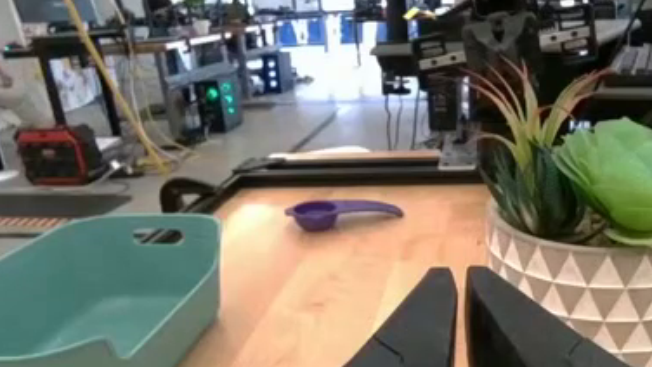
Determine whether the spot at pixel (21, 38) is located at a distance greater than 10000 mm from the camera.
Nope.
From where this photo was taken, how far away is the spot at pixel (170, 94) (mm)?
About 4925 mm.
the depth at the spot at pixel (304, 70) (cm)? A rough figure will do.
537 cm, roughly.
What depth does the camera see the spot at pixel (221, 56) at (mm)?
Roughly 5432 mm.
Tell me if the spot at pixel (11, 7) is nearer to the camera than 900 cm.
Yep.
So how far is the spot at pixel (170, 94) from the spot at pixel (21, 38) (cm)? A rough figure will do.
About 107 cm.
